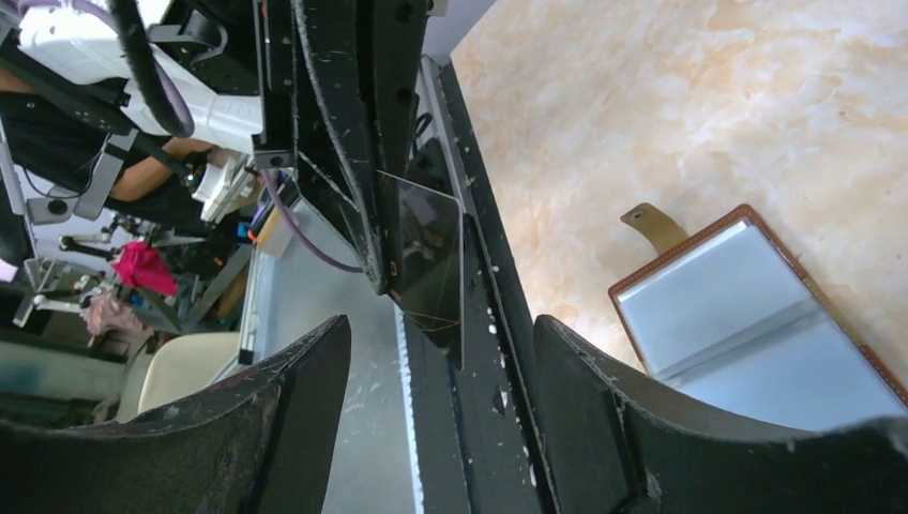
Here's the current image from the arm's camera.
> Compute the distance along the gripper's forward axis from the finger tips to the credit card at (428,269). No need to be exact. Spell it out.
Twenty-six millimetres.
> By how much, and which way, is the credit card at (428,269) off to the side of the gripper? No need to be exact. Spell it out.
Left: five millimetres.
